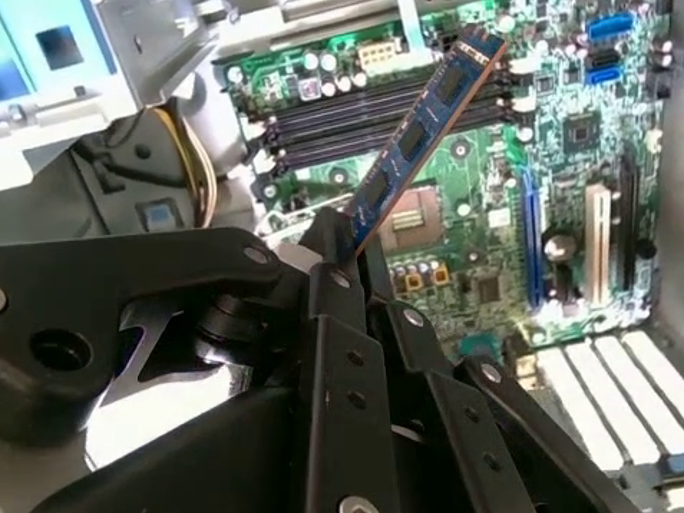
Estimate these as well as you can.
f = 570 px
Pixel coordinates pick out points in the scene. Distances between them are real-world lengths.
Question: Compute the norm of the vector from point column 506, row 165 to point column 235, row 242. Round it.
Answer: 27 cm

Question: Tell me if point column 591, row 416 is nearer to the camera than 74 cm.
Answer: yes

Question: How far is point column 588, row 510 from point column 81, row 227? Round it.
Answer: 32 cm

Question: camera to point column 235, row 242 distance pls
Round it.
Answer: 11 cm

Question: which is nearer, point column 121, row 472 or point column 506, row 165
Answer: point column 121, row 472

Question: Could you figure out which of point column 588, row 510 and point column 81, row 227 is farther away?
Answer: point column 81, row 227

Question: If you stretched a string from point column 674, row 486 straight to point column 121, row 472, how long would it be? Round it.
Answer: 33 cm

